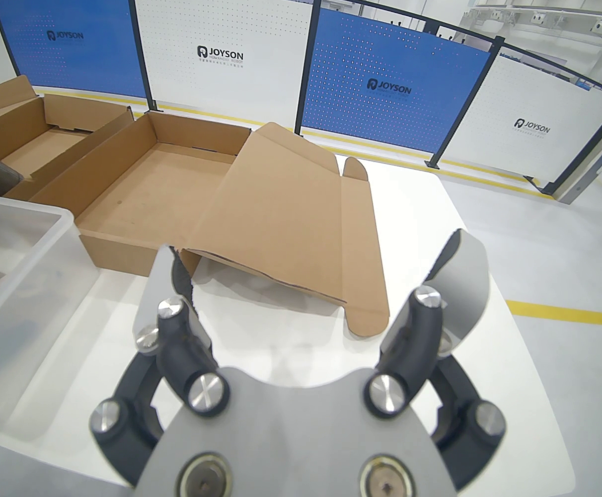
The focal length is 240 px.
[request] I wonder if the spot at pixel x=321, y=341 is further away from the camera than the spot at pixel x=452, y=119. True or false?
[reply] False.
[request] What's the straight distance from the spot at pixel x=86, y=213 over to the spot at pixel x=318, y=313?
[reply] Approximately 0.38 m.
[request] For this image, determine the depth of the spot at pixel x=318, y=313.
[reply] Approximately 0.31 m.
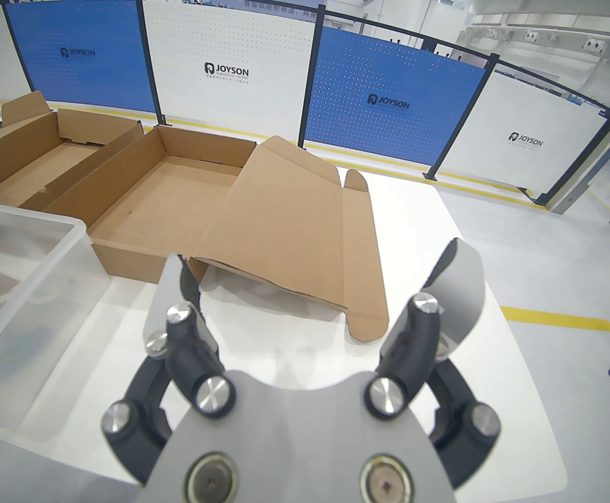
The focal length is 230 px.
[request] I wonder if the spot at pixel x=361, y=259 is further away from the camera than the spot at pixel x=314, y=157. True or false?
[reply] False.
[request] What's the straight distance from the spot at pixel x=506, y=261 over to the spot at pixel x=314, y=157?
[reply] Approximately 1.89 m.
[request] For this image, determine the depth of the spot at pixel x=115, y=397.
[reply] Approximately 0.21 m.
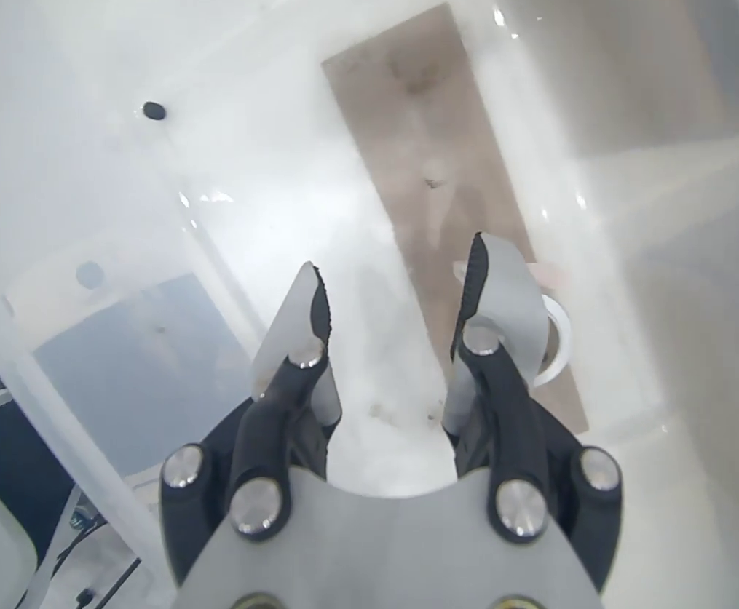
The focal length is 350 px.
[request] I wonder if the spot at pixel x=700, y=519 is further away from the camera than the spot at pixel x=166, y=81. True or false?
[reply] True.
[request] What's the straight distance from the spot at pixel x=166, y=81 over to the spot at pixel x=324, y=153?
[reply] Approximately 0.08 m.
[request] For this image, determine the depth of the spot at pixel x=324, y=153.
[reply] Approximately 0.15 m.
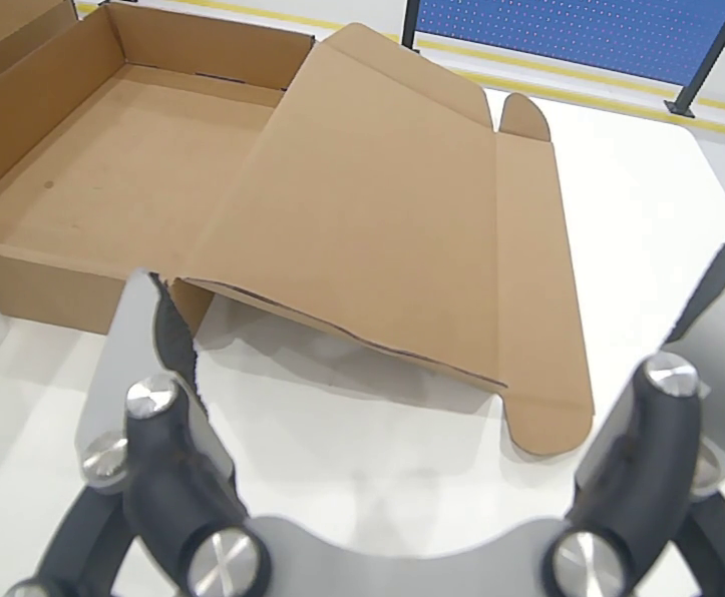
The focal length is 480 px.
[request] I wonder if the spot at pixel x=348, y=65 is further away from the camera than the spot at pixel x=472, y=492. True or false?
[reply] True.
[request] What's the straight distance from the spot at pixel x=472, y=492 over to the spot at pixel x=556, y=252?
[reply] Approximately 0.21 m.
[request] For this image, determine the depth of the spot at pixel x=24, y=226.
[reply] Approximately 0.37 m.
